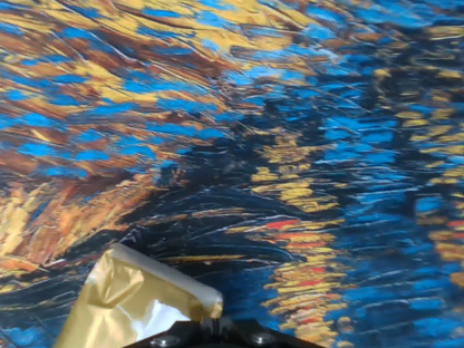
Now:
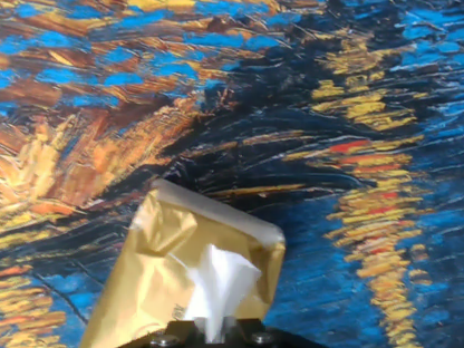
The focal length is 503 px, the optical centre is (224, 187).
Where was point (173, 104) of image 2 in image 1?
[133, 178]
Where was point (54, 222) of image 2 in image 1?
[18, 277]
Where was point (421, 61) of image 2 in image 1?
[340, 158]
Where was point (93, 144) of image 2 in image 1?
[60, 208]
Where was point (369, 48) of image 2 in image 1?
[298, 144]
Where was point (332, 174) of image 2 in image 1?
[269, 248]
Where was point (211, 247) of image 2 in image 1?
[155, 301]
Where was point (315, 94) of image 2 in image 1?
[253, 178]
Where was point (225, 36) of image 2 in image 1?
[181, 126]
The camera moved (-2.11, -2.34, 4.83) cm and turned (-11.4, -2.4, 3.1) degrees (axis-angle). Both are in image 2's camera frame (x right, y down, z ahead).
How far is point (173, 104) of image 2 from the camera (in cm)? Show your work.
Match in image 1: (133, 178)
Lens distortion: small
With the camera's turn undone = (133, 178) rotated by (11.4, 2.4, -3.1) degrees = (150, 81)
Parallax in x = 150 - 173 = -23 px
Pixels from centre = 150 - 224 = -74 px
Depth = (focal length × move right - pixels from centre × move ahead) / parallax = (503 × (-2.11) - (-74) × 4.83) / (-23) = (-1061.33 - (-357.42)) / (-23) = -703.91 / (-23) = 30.6 cm
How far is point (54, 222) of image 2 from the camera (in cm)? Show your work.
Match in image 1: (18, 277)
Lens distortion: small
With the camera's turn undone = (18, 277) rotated by (11.4, 2.4, -3.1) degrees = (48, 185)
Parallax in y = 185 - 222 = -37 px
Pixels from centre = 185 - 187 = -2 px
Depth = (focal length × move down - pixels from centre × move ahead) / parallax = (503 × (-2.34) - (-2) × 4.83) / (-37) = (-1177.02 - (-9.66)) / (-37) = -1167.36 / (-37) = 31.6 cm
